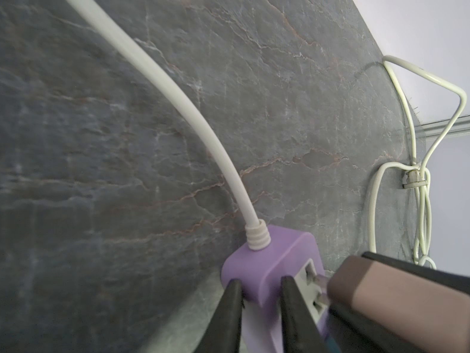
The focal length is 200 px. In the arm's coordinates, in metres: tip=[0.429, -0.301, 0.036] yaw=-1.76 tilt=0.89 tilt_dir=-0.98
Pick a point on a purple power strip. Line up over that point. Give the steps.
Purple power strip: at (259, 267)
Going straight down, the gripper lands at: (255, 291)
Error right in the picture ≈ 0.003 m
Error up in the picture ≈ 0.010 m
Picture right, in the arm's axes = (cos(yaw), sin(yaw)) = (cos(-1.76), sin(-1.76)) = (-0.188, -0.982)
Picture up, in the arm's axes = (-sin(yaw), cos(yaw)) = (0.982, -0.188)
Move = error right * picture right + error up * picture up = 0.003 * (-0.188, -0.982) + 0.010 * (0.982, -0.188) = (0.009, -0.005) m
New position = tip + move = (0.429, -0.301) + (0.009, -0.005) = (0.438, -0.306) m
Distance to move = sqrt(0.009^2 + (-0.005)^2) = 0.010 m
Lined up before the move (within 0.02 m)? 0.010 < 0.02, so yes
